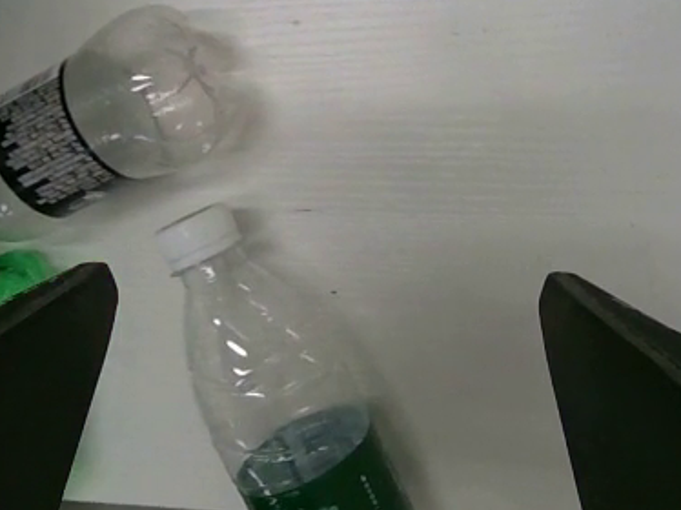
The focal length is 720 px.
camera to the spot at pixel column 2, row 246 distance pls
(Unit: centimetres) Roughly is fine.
35 cm
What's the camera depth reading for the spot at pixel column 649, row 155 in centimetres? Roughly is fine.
29 cm
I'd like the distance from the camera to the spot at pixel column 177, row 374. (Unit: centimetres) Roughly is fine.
35 cm
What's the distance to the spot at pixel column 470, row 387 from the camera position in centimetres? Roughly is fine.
33 cm
